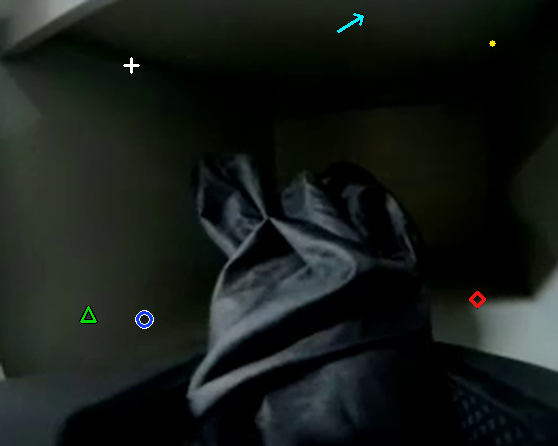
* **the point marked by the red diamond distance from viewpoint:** 245 mm
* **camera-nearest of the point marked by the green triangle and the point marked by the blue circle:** the point marked by the green triangle
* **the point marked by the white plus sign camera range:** 210 mm
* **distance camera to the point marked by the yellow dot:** 184 mm
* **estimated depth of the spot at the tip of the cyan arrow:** 154 mm
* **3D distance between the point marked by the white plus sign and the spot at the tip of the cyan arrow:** 164 mm
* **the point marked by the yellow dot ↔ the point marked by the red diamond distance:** 211 mm
